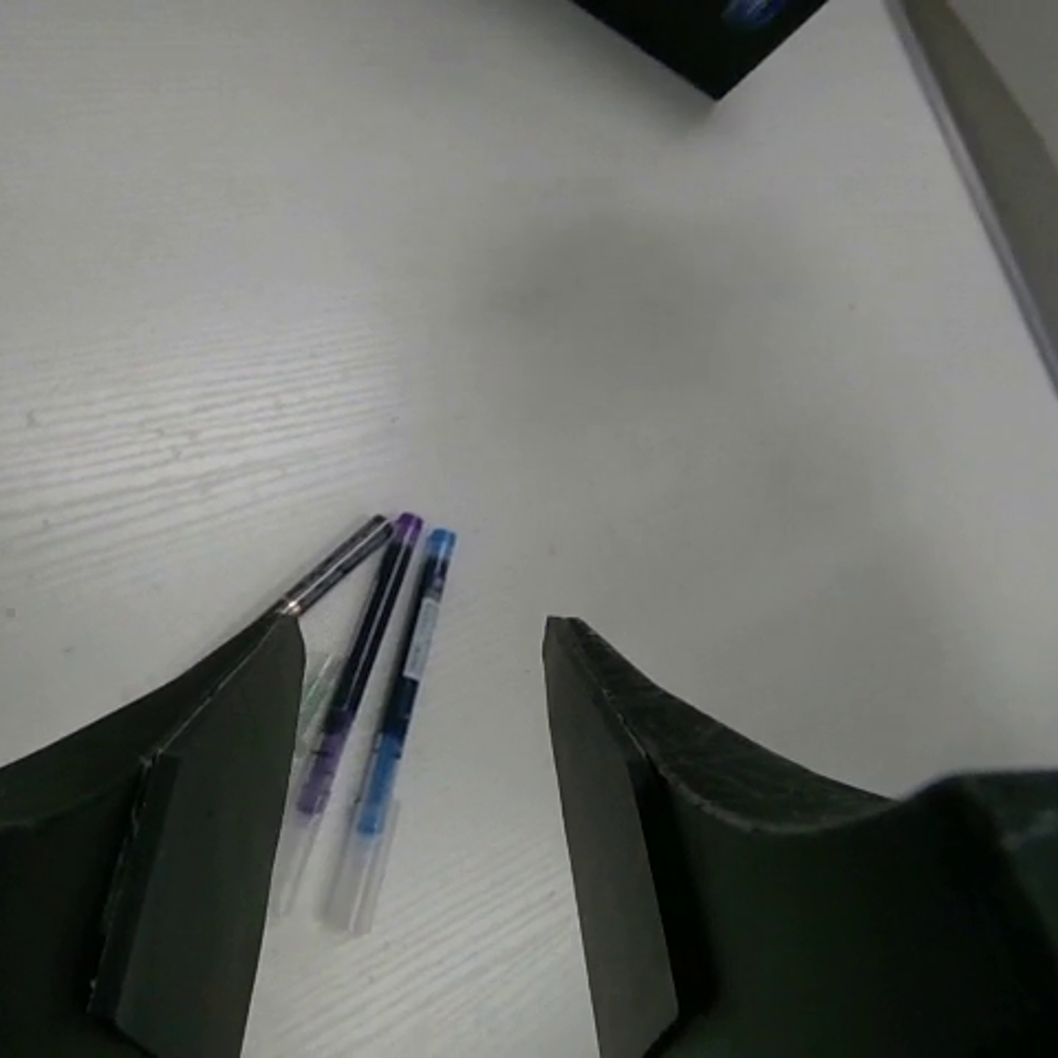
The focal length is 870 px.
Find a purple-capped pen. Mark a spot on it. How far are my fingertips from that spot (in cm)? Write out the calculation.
Where the fingertips would meet: at (419, 635), depth ~ 14.9 cm
Purple-capped pen: at (303, 821), depth ~ 27.7 cm
Ahead = object depth - fingertip depth = 27.7 - 14.9 = 12.8 cm
Right of the fingertips ~ -4.3 cm
Down from the fingertips ~ 7.4 cm
Straight-line distance = sqrt(ahead**2 + right**2 + down**2) = sqrt(12.8**2 + (-4.3)**2 + 7.4**2) = 15.4 cm
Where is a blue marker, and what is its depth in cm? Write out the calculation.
Pixel: (375, 814)
Edges: (346, 931), (442, 530)
Size in pixels = sqrt((442 - 346)**2 + (931 - 530)**2) = 412 px
True size ~ 14.0 cm
Depth = focal length * true size / size in pixels = 870 * 14.0 / 412 = 29.6 cm
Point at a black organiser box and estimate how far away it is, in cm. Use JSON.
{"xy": [715, 42], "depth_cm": 44.0}
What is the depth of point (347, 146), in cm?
35.0
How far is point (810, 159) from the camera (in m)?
0.503
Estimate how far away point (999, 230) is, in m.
0.597
